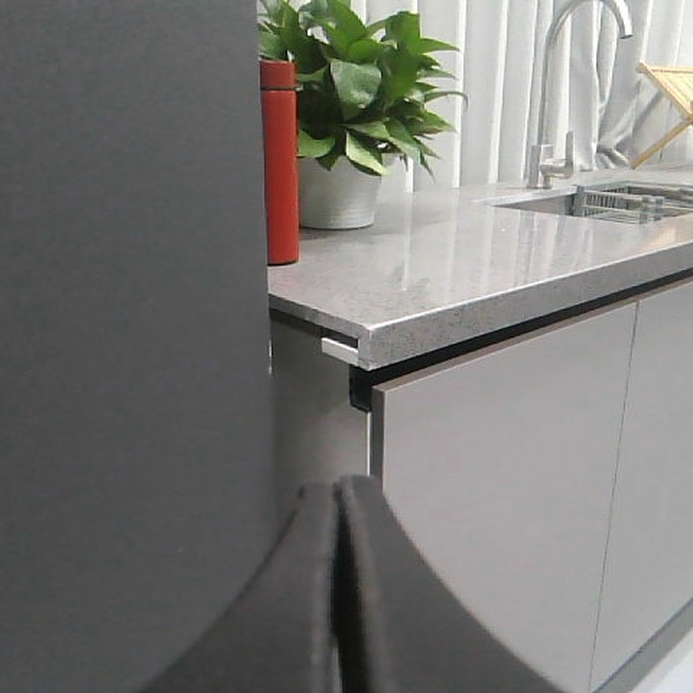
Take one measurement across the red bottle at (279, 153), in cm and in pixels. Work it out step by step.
True span ≈ 23.6 cm
Edge pixels: (277, 60), (283, 262)
Span in pixels = √((283 − 277)² + (262 − 60)²) = 202 px
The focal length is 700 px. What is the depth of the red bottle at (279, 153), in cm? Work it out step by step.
Distance = focal length × true span ÷ span in pixels = 700 × 23.6 ÷ 202 = 81.8 cm
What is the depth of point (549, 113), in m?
1.71
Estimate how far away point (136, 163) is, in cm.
44.0
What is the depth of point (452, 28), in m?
1.54
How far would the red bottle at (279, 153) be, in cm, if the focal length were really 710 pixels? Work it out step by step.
Distance = focal length × true span ÷ span in pixels = 710 × 23.6 ÷ 202 = 83.0 cm
